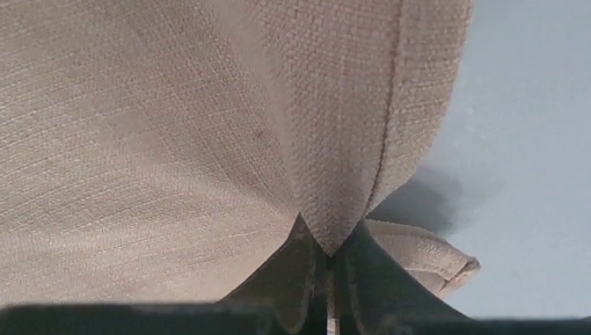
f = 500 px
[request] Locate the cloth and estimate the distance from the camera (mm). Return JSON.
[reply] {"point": [190, 46], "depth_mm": 115}
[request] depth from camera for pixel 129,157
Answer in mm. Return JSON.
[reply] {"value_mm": 137}
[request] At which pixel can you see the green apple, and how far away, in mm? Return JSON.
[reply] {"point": null, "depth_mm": null}
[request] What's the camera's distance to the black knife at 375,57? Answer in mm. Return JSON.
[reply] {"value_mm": null}
